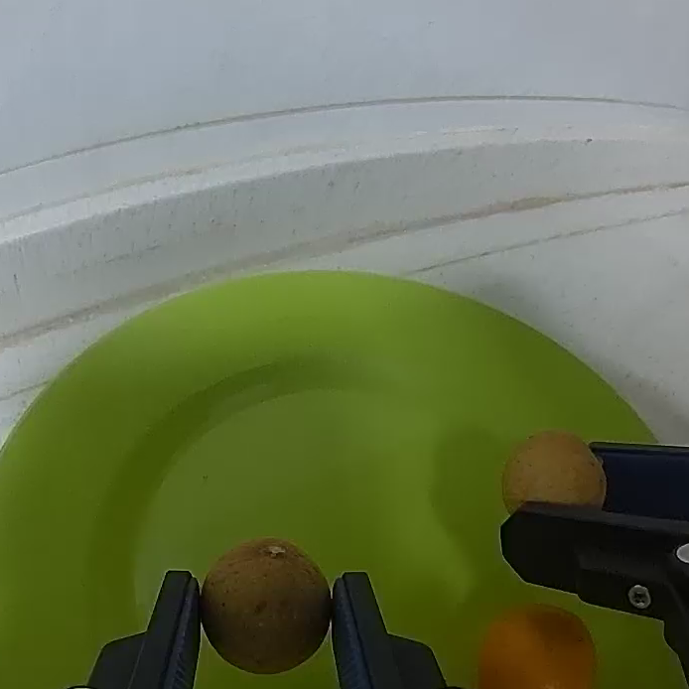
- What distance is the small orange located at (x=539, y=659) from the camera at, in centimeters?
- Around 12.1 cm.
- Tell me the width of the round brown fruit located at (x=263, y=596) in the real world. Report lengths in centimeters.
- 2.4 cm
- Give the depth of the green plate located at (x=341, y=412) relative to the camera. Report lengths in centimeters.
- I'd say 19.3 cm.
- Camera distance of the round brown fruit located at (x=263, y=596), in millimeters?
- Somewhere near 109 mm.
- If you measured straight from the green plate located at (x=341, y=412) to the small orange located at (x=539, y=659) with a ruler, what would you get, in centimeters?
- About 10.0 cm.
